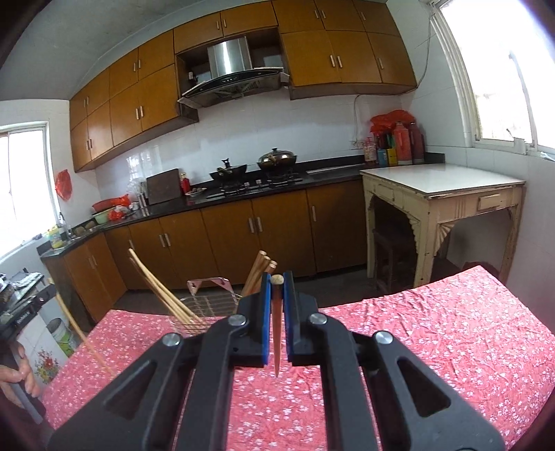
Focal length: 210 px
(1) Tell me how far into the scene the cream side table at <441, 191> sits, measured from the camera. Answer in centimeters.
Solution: 55.9 cm.
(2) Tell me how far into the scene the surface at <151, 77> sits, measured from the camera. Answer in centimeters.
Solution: 127.7 cm.
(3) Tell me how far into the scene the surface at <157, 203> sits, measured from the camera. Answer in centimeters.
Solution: 192.9 cm.
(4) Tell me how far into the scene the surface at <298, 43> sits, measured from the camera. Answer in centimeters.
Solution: 119.3 cm.
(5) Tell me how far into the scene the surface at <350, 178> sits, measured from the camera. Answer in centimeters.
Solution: 134.9 cm.
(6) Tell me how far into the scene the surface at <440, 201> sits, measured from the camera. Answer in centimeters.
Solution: 57.5 cm.
